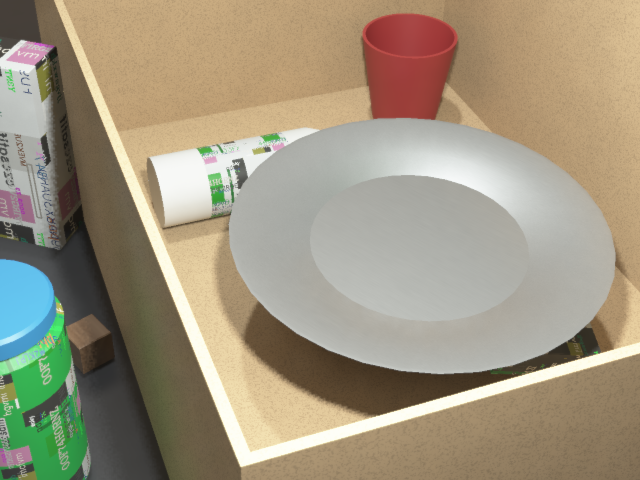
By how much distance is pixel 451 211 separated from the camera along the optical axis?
2.470ft

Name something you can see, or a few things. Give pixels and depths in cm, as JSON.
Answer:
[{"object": "plate", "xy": [422, 245], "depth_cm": 72.4}, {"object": "block", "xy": [90, 343], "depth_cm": 73.8}]

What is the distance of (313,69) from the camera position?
103.2 centimetres

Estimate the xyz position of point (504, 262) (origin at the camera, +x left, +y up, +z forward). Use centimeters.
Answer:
(-12.7, -1.5, 71.4)

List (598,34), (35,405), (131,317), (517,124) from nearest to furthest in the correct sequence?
(35,405) → (131,317) → (598,34) → (517,124)

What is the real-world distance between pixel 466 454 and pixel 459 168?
358 millimetres

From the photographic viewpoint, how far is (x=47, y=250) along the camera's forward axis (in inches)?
33.79

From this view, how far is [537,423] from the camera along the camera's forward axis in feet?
1.537

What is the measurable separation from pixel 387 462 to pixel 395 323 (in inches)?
8.78

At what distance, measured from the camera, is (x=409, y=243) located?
72.5 centimetres

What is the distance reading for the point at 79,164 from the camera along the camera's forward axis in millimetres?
817

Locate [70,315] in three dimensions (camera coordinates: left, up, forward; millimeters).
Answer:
(191, -58, 798)

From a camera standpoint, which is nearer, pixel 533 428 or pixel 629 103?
pixel 533 428

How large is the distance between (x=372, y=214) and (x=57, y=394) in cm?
26.1

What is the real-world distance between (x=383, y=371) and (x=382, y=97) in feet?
1.061

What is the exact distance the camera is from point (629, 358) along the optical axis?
1.521 feet

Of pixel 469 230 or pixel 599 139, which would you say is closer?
pixel 469 230

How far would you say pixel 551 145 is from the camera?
904mm
